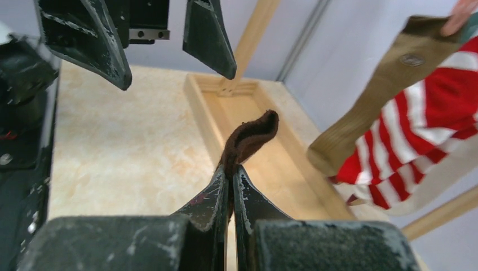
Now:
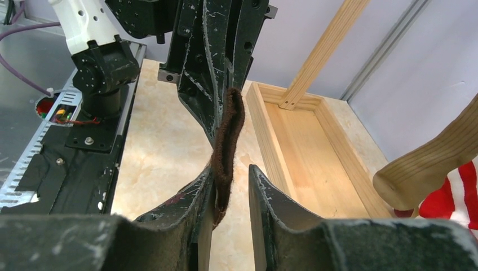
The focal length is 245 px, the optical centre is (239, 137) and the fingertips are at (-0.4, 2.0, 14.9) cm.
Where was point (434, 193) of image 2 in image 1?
[349, 158]
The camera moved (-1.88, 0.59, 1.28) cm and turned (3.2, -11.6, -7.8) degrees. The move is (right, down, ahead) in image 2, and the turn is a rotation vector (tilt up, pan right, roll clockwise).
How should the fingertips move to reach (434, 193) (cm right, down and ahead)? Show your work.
Match in image 1: (349, 158)
Lens distortion: small, but the parallax is too slight for a reliable depth
Depth ~ 26.4 cm
Right of the camera ~ 21.4 cm
Down from the camera ~ 6.2 cm
Offset = (right, down, depth) - fingertips = (21.4, 6.2, 26.4) - (-0.4, 2.0, 14.9) = (21.8, 4.2, 11.5) cm
Is that point where the fingertips would close? no
